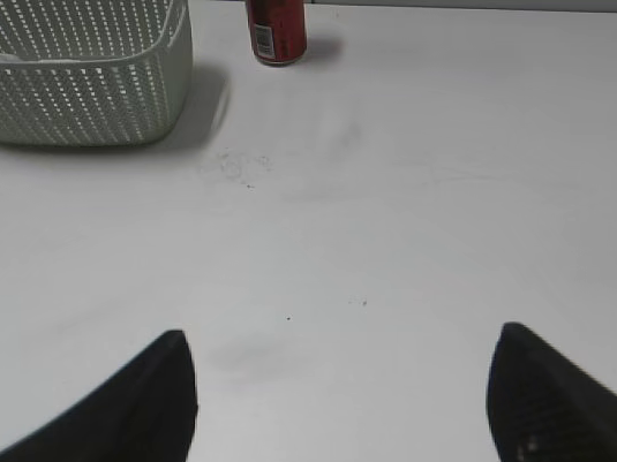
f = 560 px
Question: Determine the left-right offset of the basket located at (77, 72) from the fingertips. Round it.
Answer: 18 centimeters left

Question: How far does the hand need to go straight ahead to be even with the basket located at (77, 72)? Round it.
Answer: about 33 centimeters

